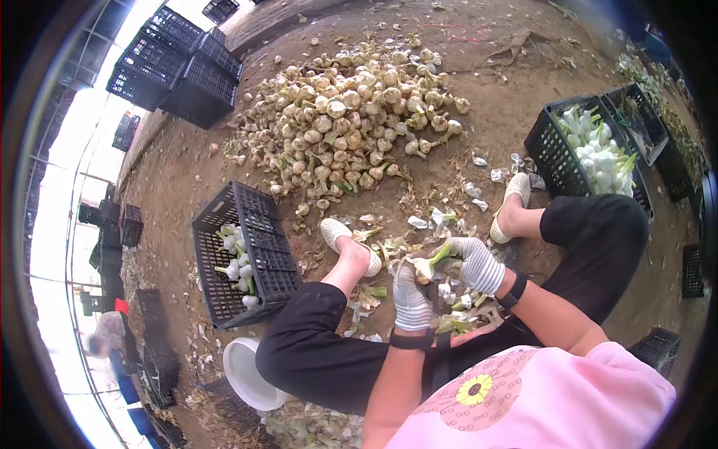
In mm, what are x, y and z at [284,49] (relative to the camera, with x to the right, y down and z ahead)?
(-536, -1144, 1041)

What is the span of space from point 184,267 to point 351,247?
1136 mm

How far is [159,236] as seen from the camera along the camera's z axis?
119.2cm

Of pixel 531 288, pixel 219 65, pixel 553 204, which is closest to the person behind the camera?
pixel 531 288

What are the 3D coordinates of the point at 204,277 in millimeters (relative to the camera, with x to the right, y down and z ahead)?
(-576, 166, 641)

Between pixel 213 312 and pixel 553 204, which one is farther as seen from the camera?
pixel 213 312

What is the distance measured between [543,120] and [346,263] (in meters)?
0.69

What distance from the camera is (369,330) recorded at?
686 millimetres

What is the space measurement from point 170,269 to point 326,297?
1392 millimetres

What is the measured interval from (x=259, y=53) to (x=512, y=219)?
5.656ft

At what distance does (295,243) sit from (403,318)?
0.56 m

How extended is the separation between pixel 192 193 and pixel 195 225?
59.6cm

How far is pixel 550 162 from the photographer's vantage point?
1.702ft

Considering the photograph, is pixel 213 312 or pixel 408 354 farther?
pixel 213 312

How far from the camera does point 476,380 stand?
0.25 m

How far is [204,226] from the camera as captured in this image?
730 millimetres

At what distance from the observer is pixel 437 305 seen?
63.4 cm

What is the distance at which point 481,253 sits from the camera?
12.52 inches

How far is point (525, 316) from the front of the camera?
28.0 centimetres

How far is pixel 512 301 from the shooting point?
0.29 m

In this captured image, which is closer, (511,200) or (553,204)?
(553,204)

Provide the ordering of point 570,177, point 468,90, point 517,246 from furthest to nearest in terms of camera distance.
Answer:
point 468,90 > point 517,246 > point 570,177

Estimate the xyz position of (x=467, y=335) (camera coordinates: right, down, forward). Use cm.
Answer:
(23.2, 24.9, 46.3)
